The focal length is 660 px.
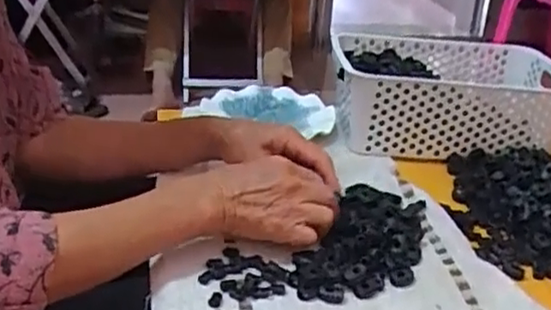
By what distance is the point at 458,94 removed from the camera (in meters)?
0.812

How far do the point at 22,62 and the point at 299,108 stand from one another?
36.7 cm

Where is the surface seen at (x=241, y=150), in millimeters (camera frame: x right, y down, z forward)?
(-36, -5, 703)

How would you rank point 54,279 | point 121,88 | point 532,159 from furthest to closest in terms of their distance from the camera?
point 121,88 → point 532,159 → point 54,279

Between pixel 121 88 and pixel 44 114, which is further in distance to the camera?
pixel 121 88

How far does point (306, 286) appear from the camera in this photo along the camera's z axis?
0.573 metres

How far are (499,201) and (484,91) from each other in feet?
0.504

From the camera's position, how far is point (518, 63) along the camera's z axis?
3.218 ft

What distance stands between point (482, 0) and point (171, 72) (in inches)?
58.90

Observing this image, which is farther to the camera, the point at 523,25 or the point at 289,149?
the point at 523,25

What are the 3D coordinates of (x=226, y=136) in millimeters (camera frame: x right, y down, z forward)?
(-52, -20, 707)

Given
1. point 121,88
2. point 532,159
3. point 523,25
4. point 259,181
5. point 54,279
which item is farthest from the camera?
point 523,25

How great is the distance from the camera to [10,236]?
19.82 inches

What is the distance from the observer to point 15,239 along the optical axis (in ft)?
1.655

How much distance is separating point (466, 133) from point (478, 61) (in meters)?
0.184

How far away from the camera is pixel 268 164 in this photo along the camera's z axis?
24.87 inches

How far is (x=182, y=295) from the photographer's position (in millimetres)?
570

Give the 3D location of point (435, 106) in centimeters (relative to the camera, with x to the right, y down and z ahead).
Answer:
(19.6, -5.9, 80.9)

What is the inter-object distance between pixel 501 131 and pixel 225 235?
41.5 cm

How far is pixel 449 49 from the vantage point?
964mm

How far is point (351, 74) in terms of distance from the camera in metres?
0.807

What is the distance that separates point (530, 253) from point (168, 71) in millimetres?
1425
